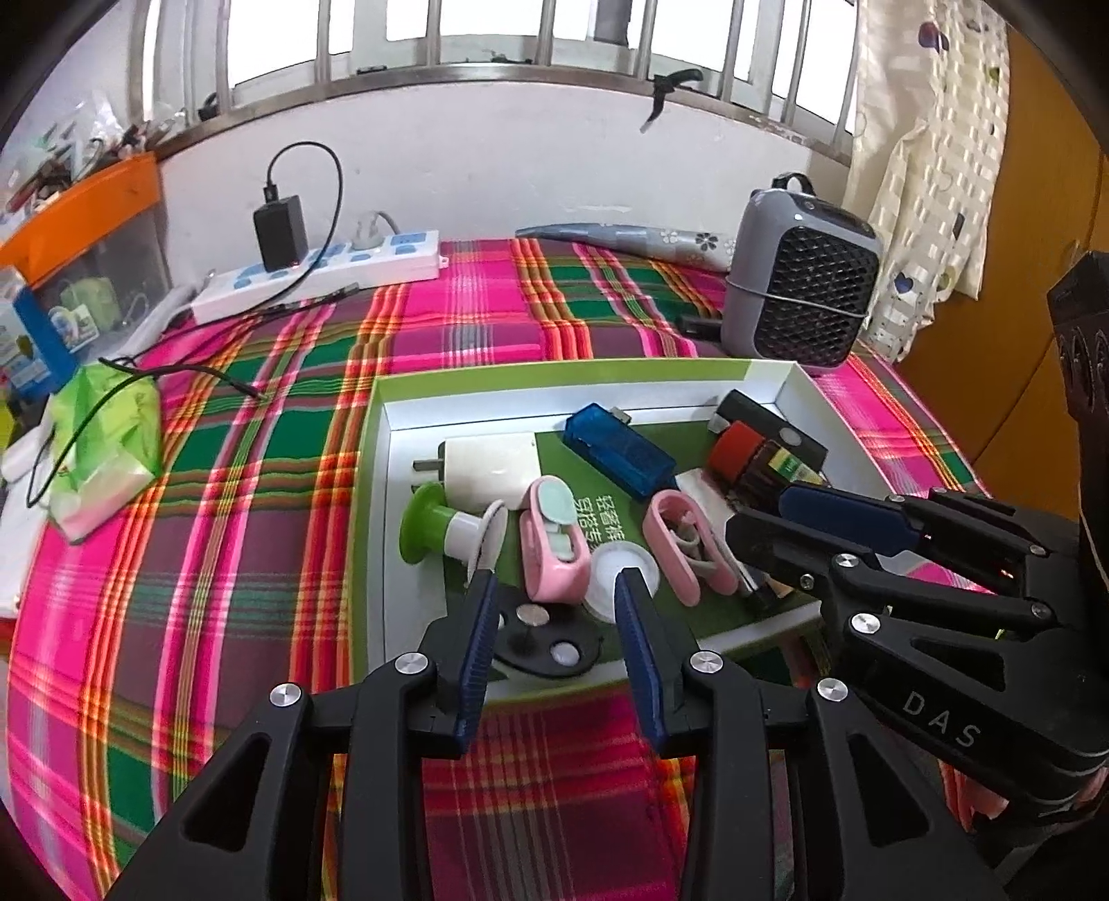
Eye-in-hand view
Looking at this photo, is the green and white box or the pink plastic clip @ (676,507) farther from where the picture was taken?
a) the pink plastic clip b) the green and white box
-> b
